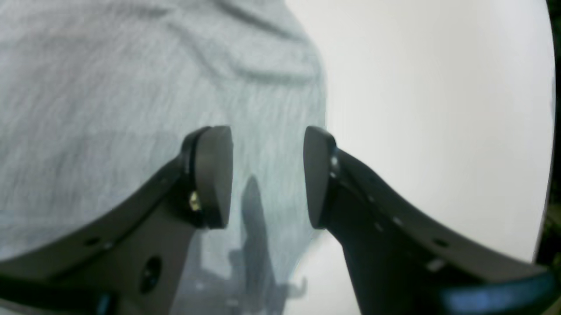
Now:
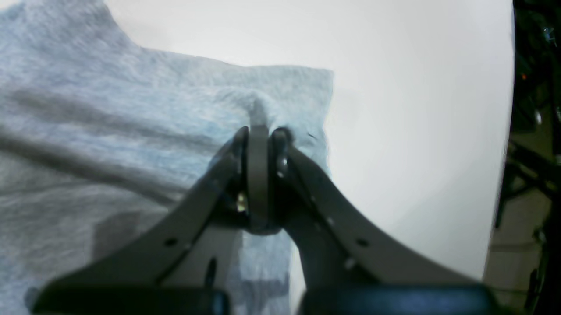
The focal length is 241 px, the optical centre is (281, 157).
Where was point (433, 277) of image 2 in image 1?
on the gripper
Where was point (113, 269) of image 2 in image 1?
on the gripper
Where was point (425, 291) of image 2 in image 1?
on the gripper
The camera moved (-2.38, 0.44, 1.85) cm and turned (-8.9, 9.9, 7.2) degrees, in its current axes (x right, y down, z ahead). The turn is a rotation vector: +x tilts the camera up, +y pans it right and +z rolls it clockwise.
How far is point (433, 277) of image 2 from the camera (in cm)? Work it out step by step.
In image 1: it moves with the camera, so can't triangulate
Depth by eye ≈ 4.9 cm
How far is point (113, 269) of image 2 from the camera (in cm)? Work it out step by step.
In image 1: it moves with the camera, so can't triangulate
Depth by eye ≈ 4.9 cm
